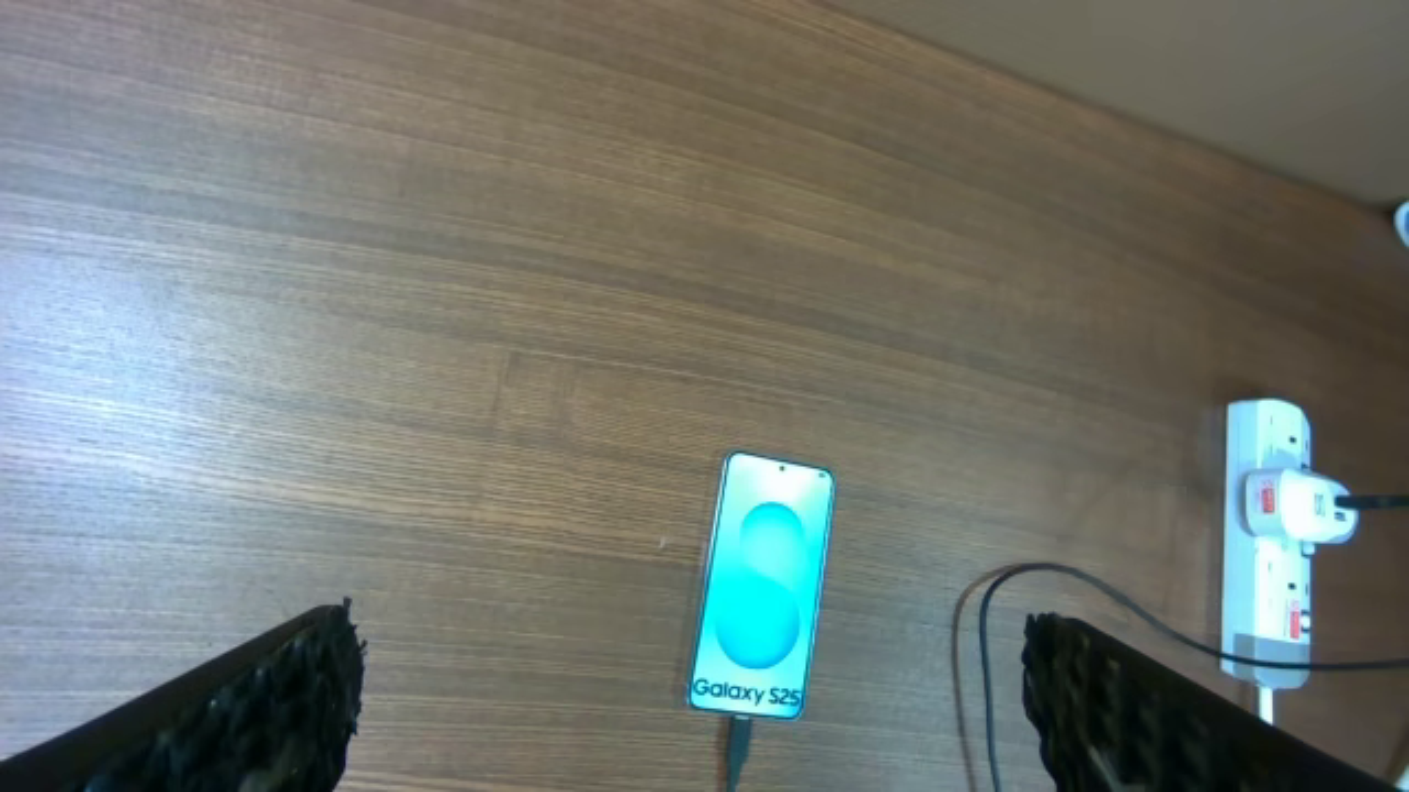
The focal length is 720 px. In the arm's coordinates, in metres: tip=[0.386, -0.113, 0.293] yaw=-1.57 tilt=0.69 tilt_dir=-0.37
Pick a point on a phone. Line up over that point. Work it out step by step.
Phone: at (760, 603)
Where the gripper would land: (540, 555)
Gap right in the picture ≈ 0.126 m
Gap up in the picture ≈ -0.028 m
Picture right, in the arm's axes = (cos(yaw), sin(yaw)) = (cos(-1.57), sin(-1.57)) = (0.001, -1.000)
Picture up, in the arm's axes = (-sin(yaw), cos(yaw)) = (1.000, 0.001)
Move = gap right × picture right + gap up × picture up = 0.126 × (0.001, -1.000) + (-0.028) × (1.000, 0.001) = (-0.028, -0.126) m
New position = tip + move = (0.386, -0.113) + (-0.028, -0.126) = (0.358, -0.239) m
Distance to move = √((-0.028)² + (-0.126)²) = 0.129 m
Already lined up (within 0.02 m)? 0.129 ≥ 0.02, so no
